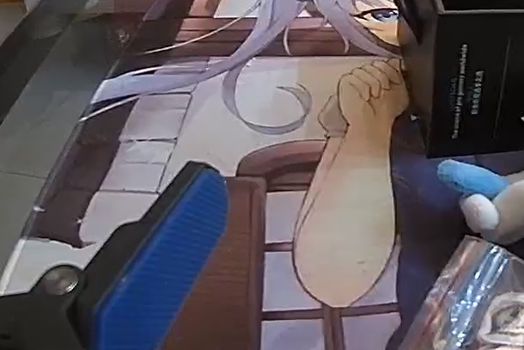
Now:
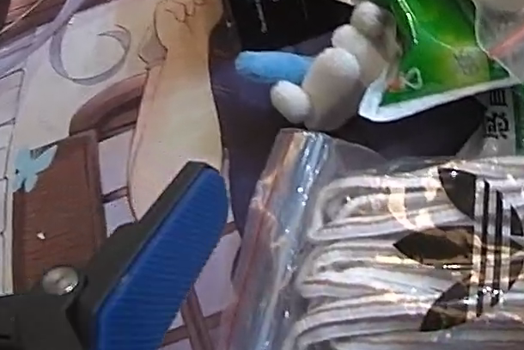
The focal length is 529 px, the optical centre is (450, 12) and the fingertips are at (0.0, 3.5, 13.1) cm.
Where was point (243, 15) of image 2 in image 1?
[441, 120]
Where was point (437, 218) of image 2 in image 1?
out of view
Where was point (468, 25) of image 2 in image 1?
out of view
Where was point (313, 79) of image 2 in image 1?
[507, 200]
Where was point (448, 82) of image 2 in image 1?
out of view
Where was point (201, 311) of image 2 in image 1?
out of view
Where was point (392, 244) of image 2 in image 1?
out of view
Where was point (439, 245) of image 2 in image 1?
out of view
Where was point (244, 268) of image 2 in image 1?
out of view
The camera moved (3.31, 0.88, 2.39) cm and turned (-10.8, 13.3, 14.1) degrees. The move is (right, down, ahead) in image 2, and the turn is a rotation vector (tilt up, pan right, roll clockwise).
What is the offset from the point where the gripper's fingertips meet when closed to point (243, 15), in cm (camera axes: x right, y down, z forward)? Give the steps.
Match in image 1: (441, 120)
Lens distortion: too large to triangulate
Depth: about 20.1 cm
Right of the camera: about -8.3 cm
Down from the camera: about 0.1 cm
From the fingertips = (right, down, depth) - fingertips = (-8.3, 0.1, 20.1) - (0.0, 3.5, 13.1) = (-8.3, -3.4, 7.0) cm
Between the fingers? no
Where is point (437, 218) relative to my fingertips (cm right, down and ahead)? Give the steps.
Match in image 1: out of view, so can't triangulate
Depth: about 12.6 cm
Right of the camera: about -0.3 cm
Down from the camera: about 5.2 cm
From the fingertips = (right, down, depth) - fingertips = (-0.3, 5.2, 12.6) - (0.0, 3.5, 13.1) = (-0.3, 1.7, -0.5) cm
Between the fingers? maybe
